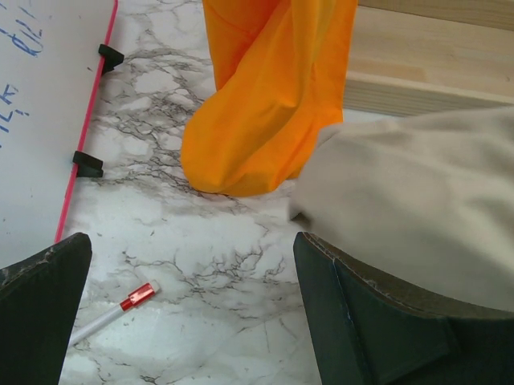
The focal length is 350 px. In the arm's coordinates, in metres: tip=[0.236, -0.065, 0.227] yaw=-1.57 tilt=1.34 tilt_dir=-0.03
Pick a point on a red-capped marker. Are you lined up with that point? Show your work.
Red-capped marker: pixel (147, 290)
Where the gripper would land if lowered vertically: (177, 313)
Offset right in the image ≈ -0.031 m
Offset up in the image ≈ 0.019 m
Image right, in the arm's axes = (cos(yaw), sin(yaw)) = (cos(-1.57), sin(-1.57)) = (0.001, -1.000)
Image up, in the arm's axes = (-sin(yaw), cos(yaw)) = (1.000, 0.001)
Move = offset right · image right + offset up · image up = -0.031 · (0.001, -1.000) + 0.019 · (1.000, 0.001) = (0.019, 0.031) m
New position = tip + move = (0.236, -0.065) + (0.019, 0.031) = (0.255, -0.034) m
Distance to move = √(0.019² + 0.031²) = 0.036 m
Lined up (within 0.02 m)? 0.036 ≥ 0.02, so no
